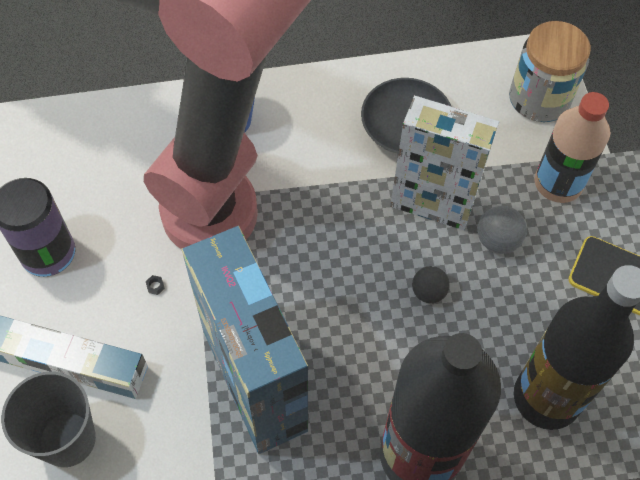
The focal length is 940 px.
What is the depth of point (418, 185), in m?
1.08
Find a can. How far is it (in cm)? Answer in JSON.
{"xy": [35, 227], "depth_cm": 99.9}
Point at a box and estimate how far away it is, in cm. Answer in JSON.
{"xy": [249, 338], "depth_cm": 84.2}
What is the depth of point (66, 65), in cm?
210.3
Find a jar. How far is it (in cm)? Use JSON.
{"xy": [549, 71], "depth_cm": 111.8}
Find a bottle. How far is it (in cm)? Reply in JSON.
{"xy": [574, 149], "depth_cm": 105.2}
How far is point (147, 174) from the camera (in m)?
1.01
